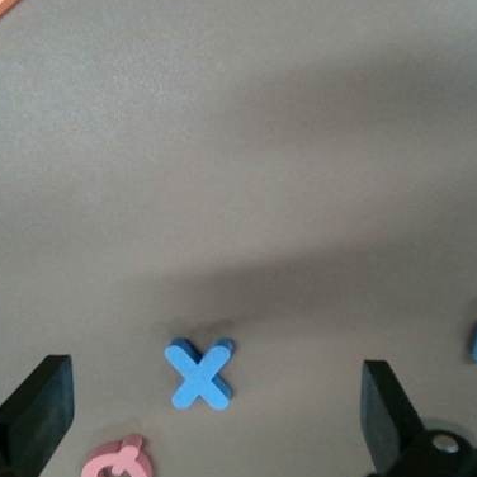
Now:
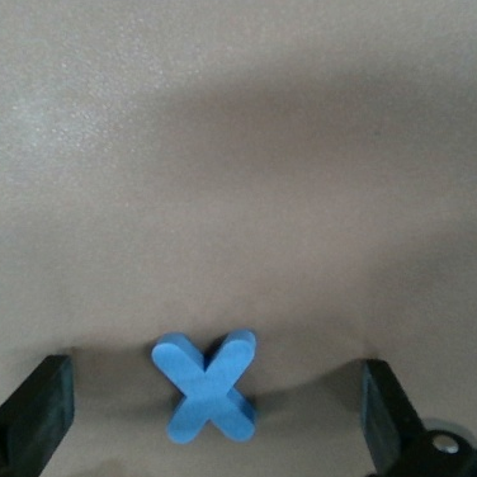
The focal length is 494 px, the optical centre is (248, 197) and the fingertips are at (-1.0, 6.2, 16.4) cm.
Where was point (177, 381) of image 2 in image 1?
[178, 369]
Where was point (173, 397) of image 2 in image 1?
[175, 378]
